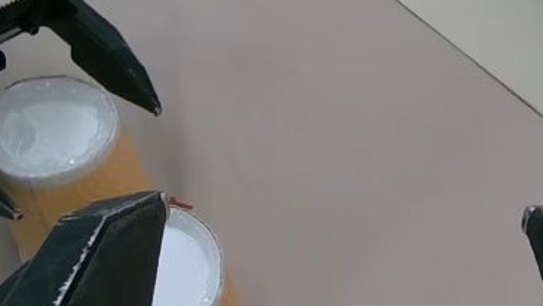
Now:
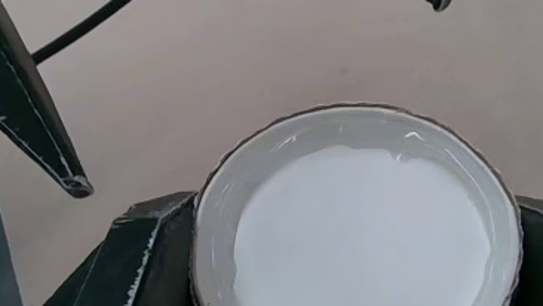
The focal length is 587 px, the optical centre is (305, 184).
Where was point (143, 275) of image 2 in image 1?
on the gripper
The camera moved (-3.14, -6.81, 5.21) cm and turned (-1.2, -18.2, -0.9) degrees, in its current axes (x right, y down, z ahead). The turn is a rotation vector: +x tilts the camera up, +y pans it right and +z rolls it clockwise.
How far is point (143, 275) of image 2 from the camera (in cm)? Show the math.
Same point in image 1: it moves with the camera, so can't triangulate
Depth by eye ≈ 7.1 cm
